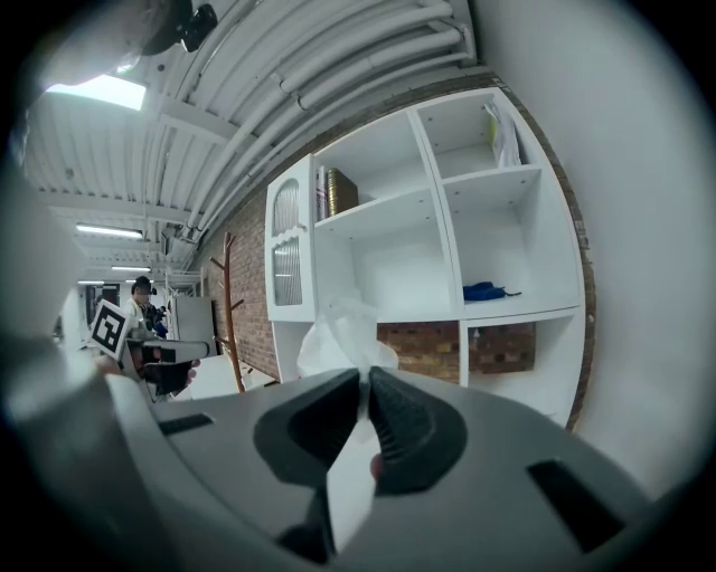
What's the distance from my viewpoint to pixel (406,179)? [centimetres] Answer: 62.5 centimetres or so.
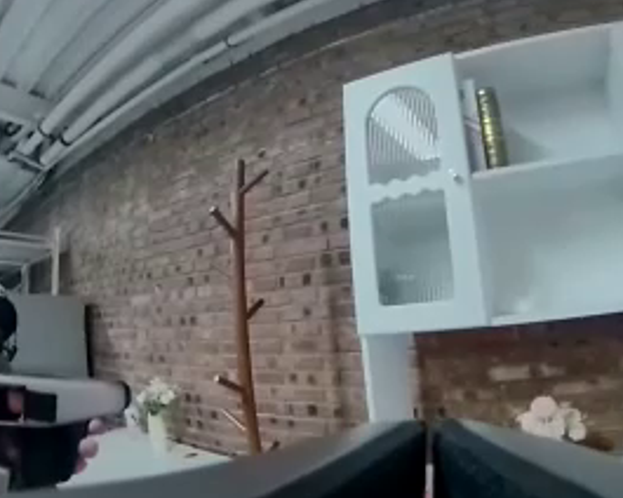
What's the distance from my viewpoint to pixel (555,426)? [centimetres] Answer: 60.9 centimetres or so.
